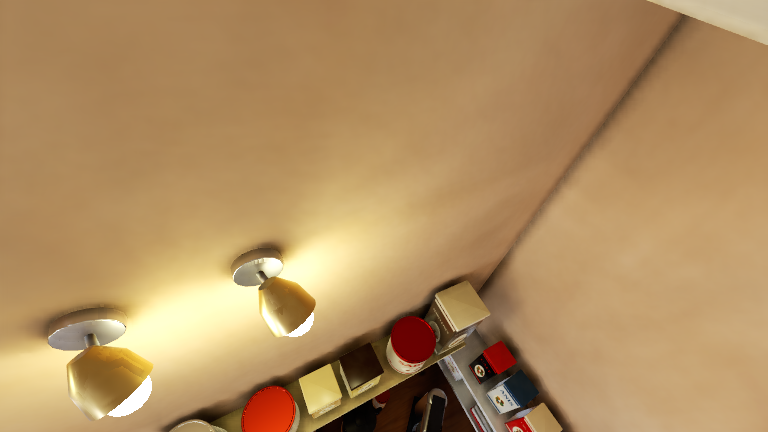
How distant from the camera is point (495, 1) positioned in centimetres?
36.2

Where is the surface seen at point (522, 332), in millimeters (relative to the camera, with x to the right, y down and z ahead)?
(551, 463, 1224)

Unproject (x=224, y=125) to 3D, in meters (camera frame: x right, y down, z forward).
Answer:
(-0.166, -0.094, 0.321)

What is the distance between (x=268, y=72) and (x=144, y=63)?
3.87 inches

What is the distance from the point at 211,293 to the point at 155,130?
315 mm

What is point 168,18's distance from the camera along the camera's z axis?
240mm

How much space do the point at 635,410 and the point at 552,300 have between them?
1.145 ft

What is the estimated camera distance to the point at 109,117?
269mm

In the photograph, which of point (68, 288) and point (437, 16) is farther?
point (68, 288)

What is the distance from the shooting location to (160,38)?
0.809 feet

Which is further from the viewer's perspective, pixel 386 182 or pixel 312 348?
pixel 312 348

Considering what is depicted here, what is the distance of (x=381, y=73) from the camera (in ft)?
1.19

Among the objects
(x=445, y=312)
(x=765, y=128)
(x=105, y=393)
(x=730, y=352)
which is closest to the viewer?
(x=105, y=393)

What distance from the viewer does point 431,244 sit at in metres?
0.79

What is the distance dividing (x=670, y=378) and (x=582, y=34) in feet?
2.80

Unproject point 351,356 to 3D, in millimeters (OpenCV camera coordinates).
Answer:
(-107, 464, 1017)

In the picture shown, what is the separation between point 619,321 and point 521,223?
366 millimetres

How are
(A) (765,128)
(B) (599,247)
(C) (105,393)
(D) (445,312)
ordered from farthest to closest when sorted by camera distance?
(D) (445,312) > (B) (599,247) > (A) (765,128) > (C) (105,393)

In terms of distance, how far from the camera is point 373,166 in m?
0.47

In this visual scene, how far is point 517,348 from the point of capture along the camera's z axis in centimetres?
128.3

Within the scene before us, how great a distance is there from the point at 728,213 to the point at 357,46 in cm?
75.3

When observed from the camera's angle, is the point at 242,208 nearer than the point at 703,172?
Yes

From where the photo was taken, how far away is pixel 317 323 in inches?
32.24
